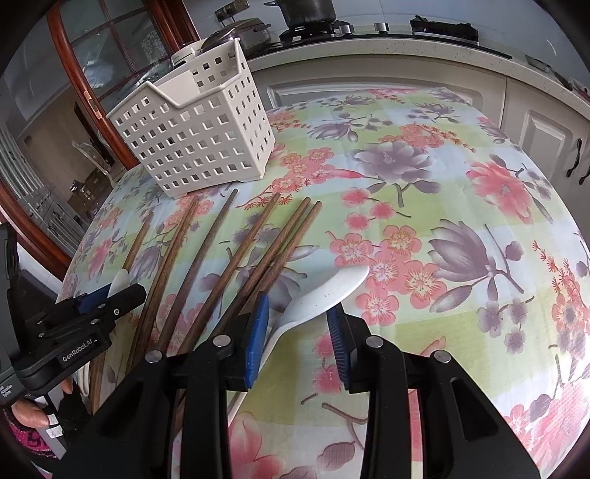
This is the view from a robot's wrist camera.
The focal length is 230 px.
please estimate depth for the point at (242, 160)
In centimetres, please.
21.0 centimetres.
Tell me which of the point at (263, 273) and the point at (415, 339) sits nearer to the lens.
The point at (415, 339).
Estimate the real-world distance between the point at (295, 178) and the point at (263, 273). In centimetres, please.
10.5 centimetres.
